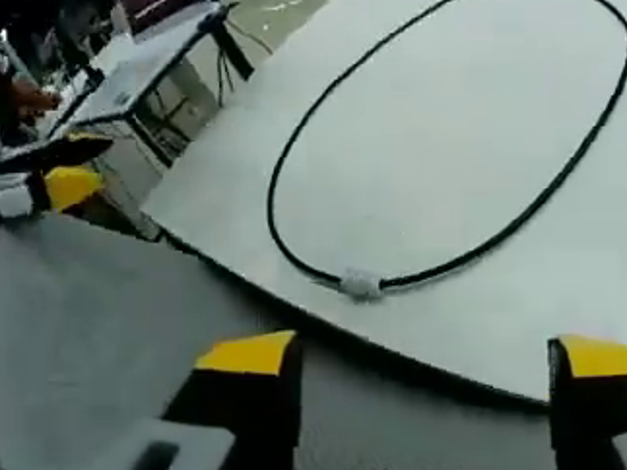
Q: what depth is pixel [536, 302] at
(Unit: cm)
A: About 23.5 cm.
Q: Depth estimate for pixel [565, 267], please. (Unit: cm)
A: About 23.2 cm.
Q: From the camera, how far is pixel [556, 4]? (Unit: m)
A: About 0.343 m.
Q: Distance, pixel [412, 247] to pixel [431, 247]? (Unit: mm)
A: About 17 mm.
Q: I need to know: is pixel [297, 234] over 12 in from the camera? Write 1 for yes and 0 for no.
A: 1
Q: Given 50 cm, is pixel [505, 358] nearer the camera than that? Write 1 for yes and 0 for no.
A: 1
